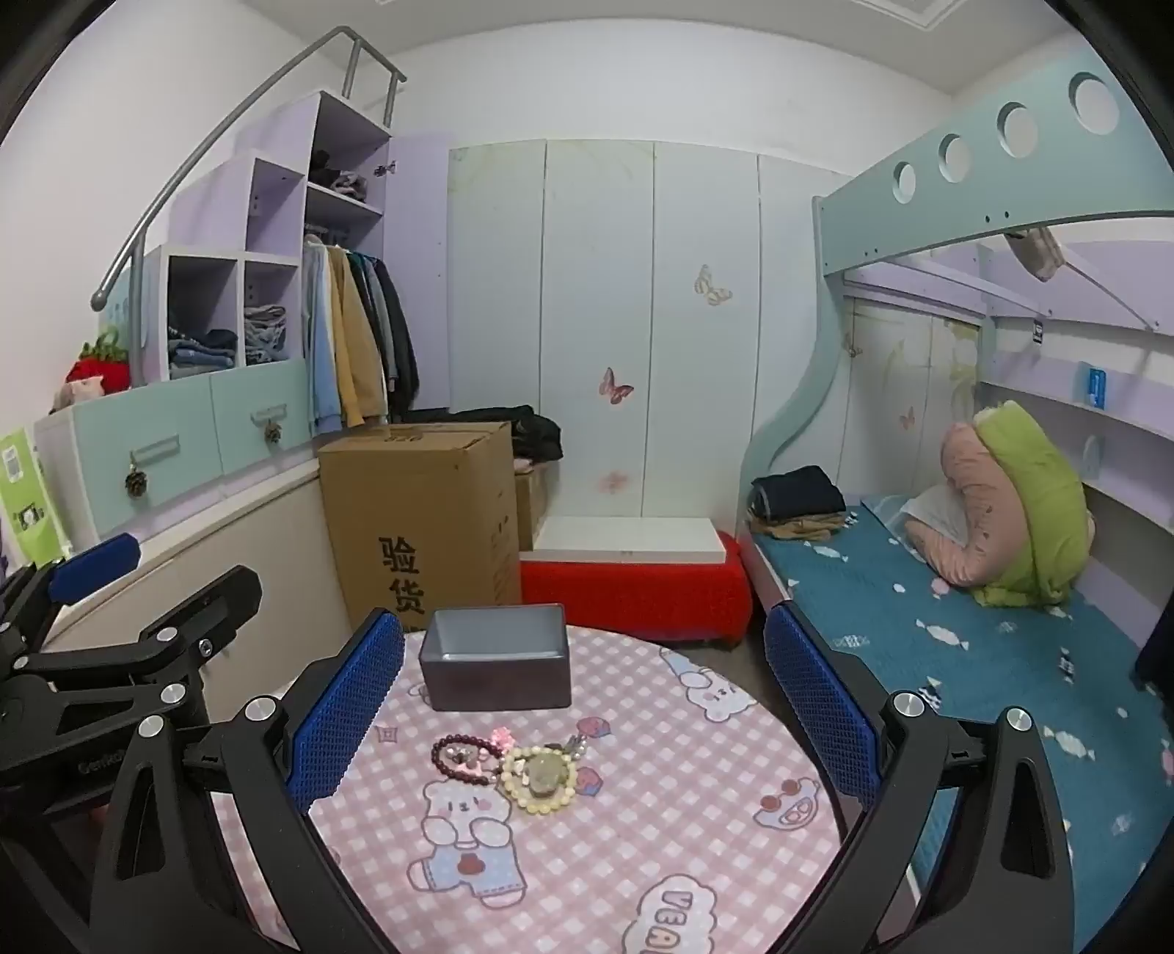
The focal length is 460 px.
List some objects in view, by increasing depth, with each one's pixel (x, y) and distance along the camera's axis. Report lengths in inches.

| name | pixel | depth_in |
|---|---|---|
| gray rectangular box | [505, 658] | 15.5 |
| large cardboard box | [422, 519] | 40.7 |
| folded black clothing | [320, 173] | 40.9 |
| tan jacket | [356, 346] | 46.6 |
| tan jacket | [819, 527] | 54.8 |
| folded black clothing | [807, 490] | 56.4 |
| folded black clothing | [536, 437] | 57.4 |
| red storage bench | [659, 602] | 57.6 |
| large cardboard box | [532, 486] | 57.8 |
| black jacket | [406, 390] | 59.1 |

